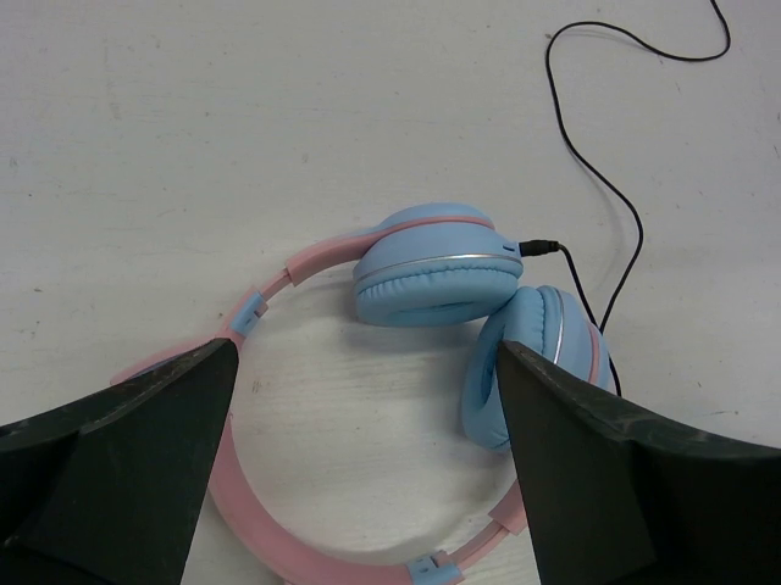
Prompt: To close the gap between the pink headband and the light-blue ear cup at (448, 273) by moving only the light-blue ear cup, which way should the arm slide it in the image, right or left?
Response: Left

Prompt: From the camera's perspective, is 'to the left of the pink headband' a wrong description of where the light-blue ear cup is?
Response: Yes

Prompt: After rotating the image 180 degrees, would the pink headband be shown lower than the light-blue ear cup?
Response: No

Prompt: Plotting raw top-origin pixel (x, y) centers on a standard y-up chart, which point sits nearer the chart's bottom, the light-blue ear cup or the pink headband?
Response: The light-blue ear cup

